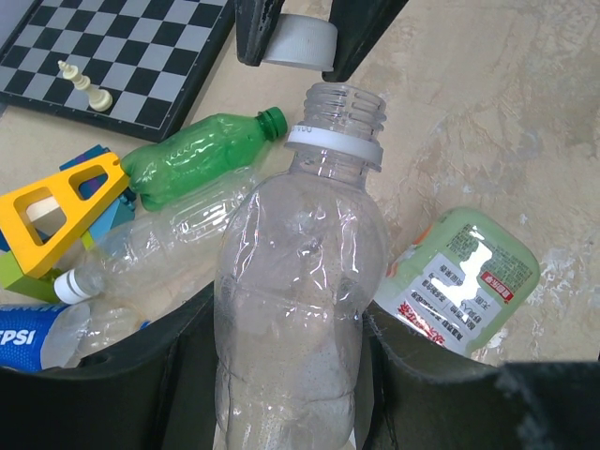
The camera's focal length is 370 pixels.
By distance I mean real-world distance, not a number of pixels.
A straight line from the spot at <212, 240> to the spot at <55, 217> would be 178 mm long.
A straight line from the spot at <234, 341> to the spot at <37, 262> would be 308 mm long.
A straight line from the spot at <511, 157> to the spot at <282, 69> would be 259 mm long.
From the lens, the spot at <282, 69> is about 416 mm away.
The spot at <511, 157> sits 337 mm from the camera.
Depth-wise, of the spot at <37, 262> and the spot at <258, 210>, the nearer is the spot at <258, 210>.
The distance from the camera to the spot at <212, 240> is 317 mm.
